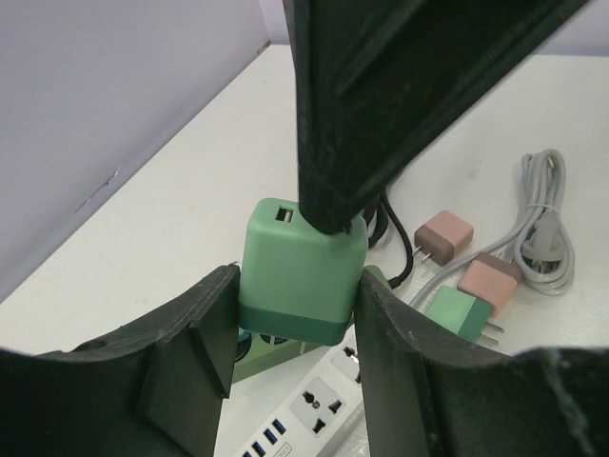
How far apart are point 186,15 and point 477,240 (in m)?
0.609

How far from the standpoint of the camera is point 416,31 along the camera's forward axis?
7.5cm

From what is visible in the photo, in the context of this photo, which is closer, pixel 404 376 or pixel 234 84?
pixel 404 376

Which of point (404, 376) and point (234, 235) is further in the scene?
point (234, 235)

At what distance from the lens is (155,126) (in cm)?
65.9

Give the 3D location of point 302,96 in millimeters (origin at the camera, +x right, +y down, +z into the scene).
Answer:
(-2, -32, 88)

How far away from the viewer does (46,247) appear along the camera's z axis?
550 mm

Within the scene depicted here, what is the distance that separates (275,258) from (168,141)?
1.971 ft

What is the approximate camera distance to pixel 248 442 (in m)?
0.287

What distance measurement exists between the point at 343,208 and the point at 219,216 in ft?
1.385

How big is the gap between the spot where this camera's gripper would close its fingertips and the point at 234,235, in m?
0.332

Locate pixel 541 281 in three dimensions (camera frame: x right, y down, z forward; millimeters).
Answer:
(204, 43, 323)

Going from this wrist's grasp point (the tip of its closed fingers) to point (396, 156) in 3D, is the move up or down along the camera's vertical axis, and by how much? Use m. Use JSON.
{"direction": "up", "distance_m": 0.034}

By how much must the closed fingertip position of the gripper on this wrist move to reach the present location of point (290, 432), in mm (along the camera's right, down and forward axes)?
(-9, 138, 135)

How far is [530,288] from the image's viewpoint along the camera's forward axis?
341mm

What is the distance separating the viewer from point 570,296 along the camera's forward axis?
32.9cm

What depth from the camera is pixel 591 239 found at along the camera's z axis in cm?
35.8

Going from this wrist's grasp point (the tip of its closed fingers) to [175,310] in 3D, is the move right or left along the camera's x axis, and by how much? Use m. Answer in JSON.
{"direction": "left", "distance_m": 0.030}

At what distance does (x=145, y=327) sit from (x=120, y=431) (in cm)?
2.7

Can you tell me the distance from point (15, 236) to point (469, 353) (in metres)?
0.631

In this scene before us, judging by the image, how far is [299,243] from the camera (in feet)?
0.376

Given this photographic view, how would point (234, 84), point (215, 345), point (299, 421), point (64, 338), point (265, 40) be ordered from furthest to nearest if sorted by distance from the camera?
point (265, 40) > point (234, 84) > point (64, 338) > point (299, 421) > point (215, 345)

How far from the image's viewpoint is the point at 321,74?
0.281 ft

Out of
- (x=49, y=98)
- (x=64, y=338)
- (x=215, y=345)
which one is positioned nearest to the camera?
(x=215, y=345)

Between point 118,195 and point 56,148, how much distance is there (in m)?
0.104

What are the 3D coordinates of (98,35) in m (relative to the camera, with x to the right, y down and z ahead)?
(-0.306, -0.286, 0.536)

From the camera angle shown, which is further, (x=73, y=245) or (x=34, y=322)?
(x=73, y=245)
